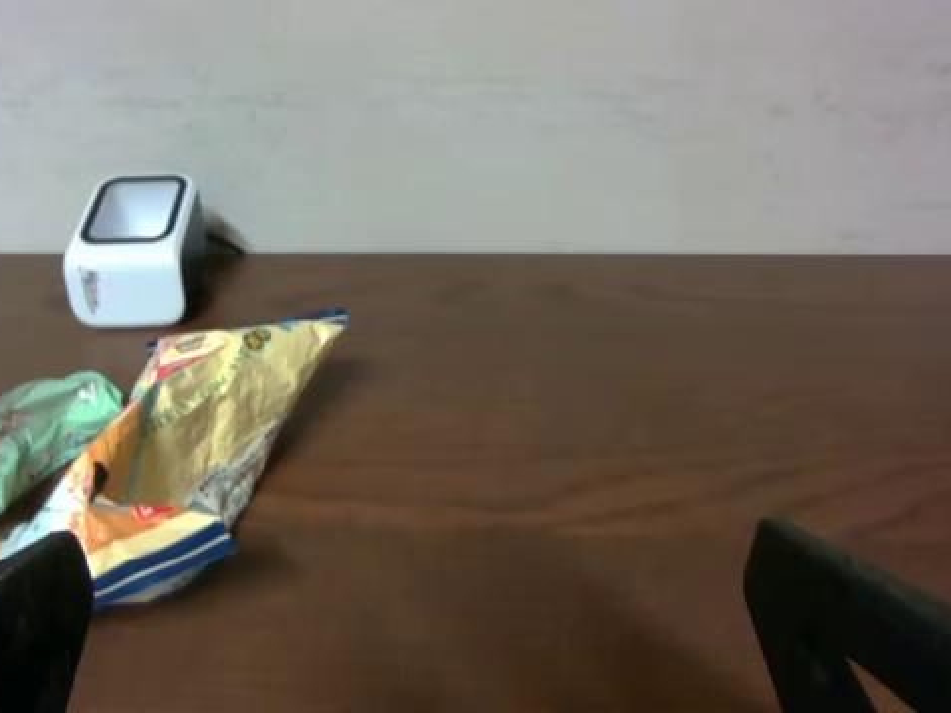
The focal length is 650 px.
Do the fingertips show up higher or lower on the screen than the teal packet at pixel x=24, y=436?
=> Lower
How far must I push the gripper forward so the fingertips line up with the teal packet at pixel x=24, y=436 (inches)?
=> Around 8.5 inches
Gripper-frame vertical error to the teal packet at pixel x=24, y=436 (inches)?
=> Down: 4.3 inches
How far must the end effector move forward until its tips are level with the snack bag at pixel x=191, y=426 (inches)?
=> Around 8.4 inches
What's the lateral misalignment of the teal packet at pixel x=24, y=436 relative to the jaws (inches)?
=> Left: 8.0 inches
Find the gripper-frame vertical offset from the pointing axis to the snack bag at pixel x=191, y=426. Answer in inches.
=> Down: 4.0 inches
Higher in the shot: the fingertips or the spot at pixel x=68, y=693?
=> The fingertips
